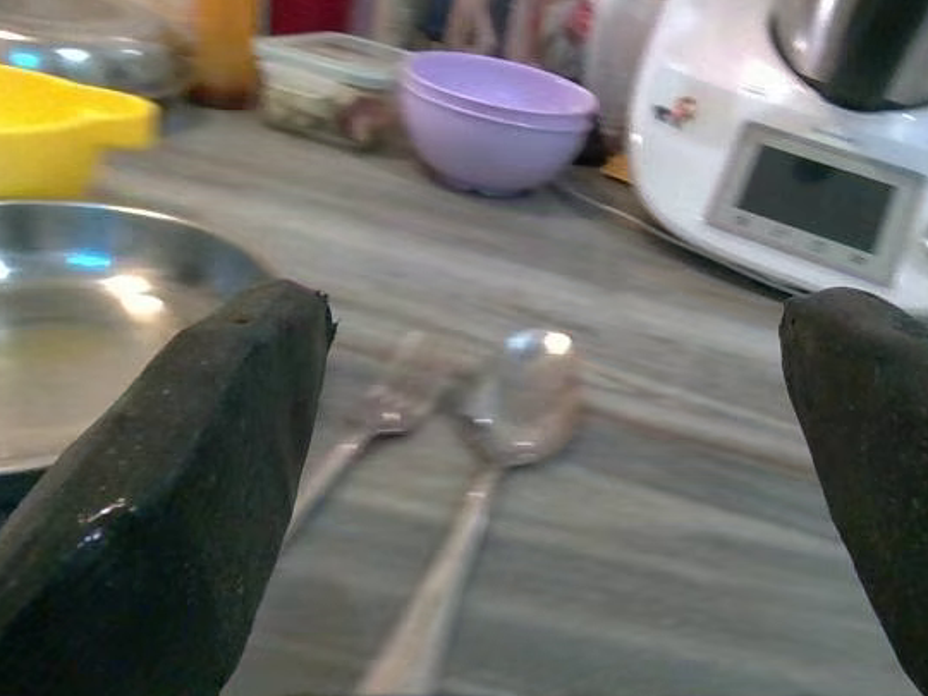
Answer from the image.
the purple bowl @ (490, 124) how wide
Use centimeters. around 13.0 cm
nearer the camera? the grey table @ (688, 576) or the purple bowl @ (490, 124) the grey table
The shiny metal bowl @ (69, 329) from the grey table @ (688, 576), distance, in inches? around 8.7 in
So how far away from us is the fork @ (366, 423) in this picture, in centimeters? around 24.0 cm
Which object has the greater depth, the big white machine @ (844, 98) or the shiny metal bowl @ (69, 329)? the big white machine
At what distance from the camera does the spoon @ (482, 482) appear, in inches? around 9.0 in
